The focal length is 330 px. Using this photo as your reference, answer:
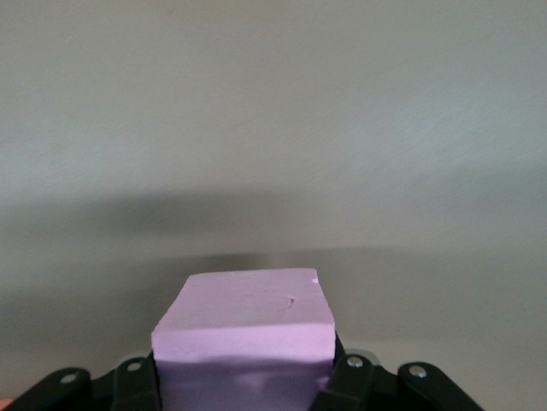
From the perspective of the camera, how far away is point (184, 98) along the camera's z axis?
0.232m

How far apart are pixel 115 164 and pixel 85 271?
0.084 meters

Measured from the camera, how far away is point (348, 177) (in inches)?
9.15

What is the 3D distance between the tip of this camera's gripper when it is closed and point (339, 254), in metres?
0.097

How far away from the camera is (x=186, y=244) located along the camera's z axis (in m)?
0.243

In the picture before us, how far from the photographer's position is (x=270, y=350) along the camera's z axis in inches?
4.82

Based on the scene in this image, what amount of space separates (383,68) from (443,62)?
4.0cm

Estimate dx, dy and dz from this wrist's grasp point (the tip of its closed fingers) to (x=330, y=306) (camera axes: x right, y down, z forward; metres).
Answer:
(0.051, 0.014, 0.079)

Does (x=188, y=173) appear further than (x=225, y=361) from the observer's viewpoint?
Yes

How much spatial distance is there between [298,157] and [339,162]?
0.029 meters

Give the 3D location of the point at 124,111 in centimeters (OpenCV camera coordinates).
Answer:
(-10.8, -6.8, 23.5)

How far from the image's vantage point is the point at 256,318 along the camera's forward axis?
128mm

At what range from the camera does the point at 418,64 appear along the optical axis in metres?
0.222

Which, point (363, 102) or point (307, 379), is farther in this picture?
point (363, 102)

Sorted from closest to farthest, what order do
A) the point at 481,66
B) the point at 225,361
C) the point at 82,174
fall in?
the point at 225,361 < the point at 481,66 < the point at 82,174

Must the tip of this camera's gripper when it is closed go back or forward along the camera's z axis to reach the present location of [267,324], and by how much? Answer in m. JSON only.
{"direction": "back", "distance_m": 0.041}

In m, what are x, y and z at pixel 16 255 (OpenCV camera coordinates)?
(-0.198, 0.037, 0.250)

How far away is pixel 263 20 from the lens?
224mm

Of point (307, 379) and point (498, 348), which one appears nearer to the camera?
point (307, 379)

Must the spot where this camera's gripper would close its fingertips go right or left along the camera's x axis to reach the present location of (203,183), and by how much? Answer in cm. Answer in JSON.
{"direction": "left", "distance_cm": 4.1}

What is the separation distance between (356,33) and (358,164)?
8.8 cm

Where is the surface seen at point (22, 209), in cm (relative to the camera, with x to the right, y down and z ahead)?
(-19.0, 0.2, 24.6)

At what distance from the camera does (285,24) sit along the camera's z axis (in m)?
0.224

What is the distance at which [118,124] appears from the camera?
0.775 feet

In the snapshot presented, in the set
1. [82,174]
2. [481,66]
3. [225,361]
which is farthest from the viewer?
[82,174]

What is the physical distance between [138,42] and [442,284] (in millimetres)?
276

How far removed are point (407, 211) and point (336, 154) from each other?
64 millimetres
